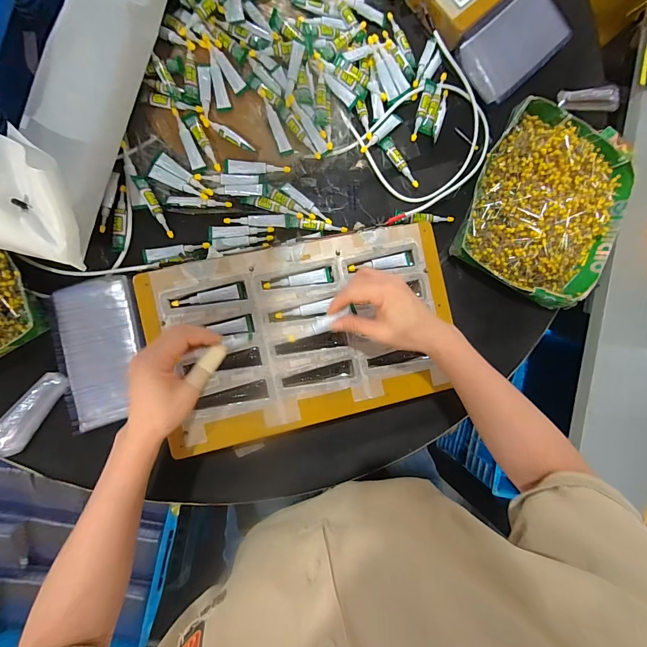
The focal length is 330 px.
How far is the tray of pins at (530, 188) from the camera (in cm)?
48.5
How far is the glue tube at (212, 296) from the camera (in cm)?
40.9
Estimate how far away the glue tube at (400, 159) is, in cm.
47.6
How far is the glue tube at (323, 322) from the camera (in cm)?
38.1
